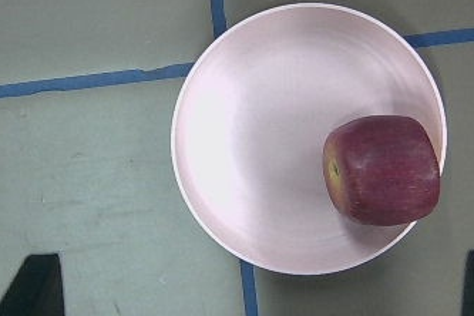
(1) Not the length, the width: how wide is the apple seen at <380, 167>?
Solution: 3.1 inches
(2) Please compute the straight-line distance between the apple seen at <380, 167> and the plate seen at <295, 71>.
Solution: 4.0 inches
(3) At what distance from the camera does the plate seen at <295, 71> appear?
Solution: 19.4 inches
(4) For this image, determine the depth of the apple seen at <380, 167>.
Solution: 16.9 inches
